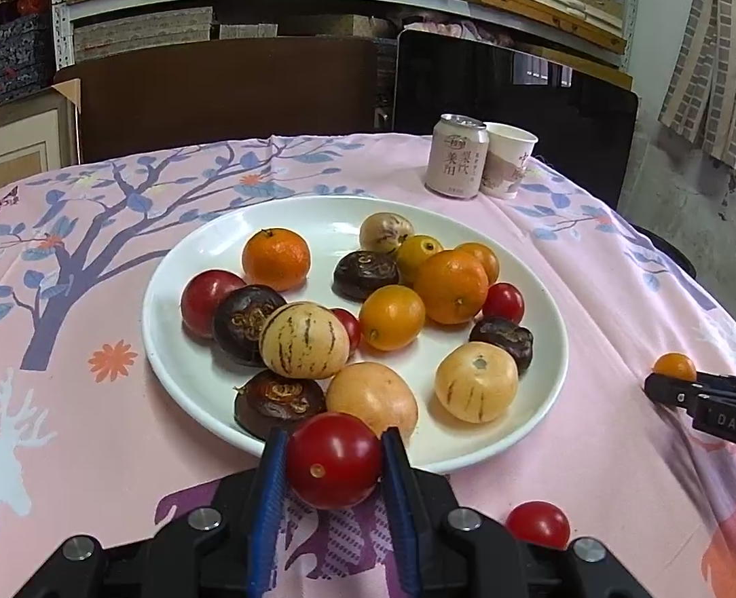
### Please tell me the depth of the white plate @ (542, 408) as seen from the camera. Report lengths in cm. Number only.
18.4

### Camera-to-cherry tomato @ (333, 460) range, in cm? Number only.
10.5

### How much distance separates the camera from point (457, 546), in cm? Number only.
7.0

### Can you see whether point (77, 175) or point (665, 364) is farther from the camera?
point (77, 175)

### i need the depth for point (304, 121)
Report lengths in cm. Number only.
108.8

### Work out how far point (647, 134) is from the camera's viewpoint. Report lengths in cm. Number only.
127.5

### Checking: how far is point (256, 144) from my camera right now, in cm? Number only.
53.3

